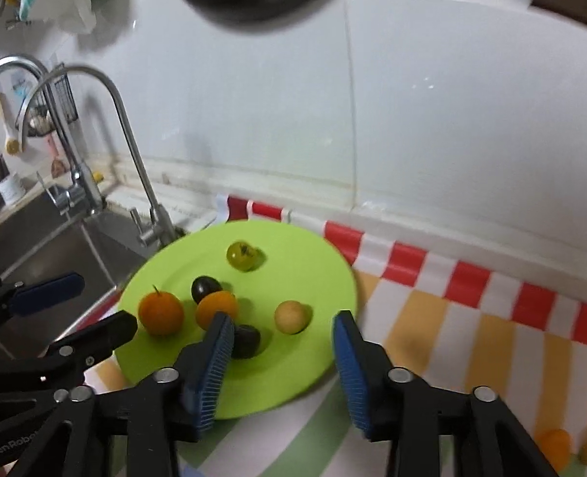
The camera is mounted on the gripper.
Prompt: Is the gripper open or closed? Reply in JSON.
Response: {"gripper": "open"}

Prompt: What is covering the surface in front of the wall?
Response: A striped cloth

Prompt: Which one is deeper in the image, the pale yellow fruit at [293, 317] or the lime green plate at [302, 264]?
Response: the lime green plate

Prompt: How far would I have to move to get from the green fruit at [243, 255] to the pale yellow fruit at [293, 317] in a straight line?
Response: roughly 89 millimetres

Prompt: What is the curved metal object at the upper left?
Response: It is a kitchen faucet.

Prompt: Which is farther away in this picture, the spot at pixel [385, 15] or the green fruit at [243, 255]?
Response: the green fruit at [243, 255]

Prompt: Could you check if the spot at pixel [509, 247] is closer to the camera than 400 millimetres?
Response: yes

